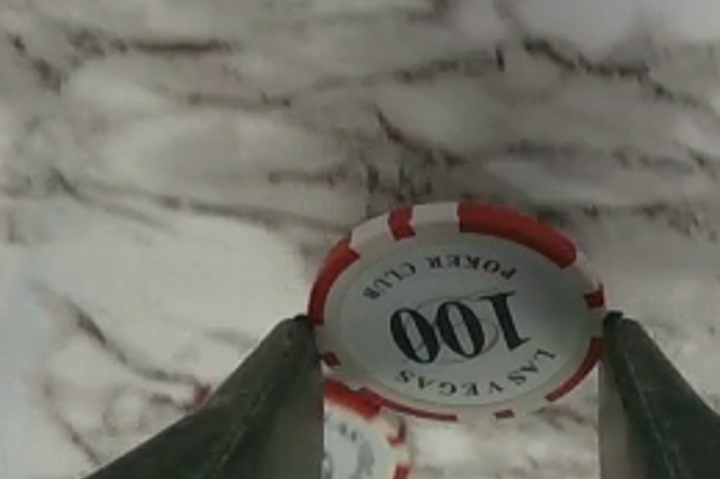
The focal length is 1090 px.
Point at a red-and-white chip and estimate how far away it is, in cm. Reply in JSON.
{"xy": [458, 311], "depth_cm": 14.0}
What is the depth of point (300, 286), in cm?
16.4
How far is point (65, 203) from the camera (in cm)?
15.4
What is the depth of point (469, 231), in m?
0.133
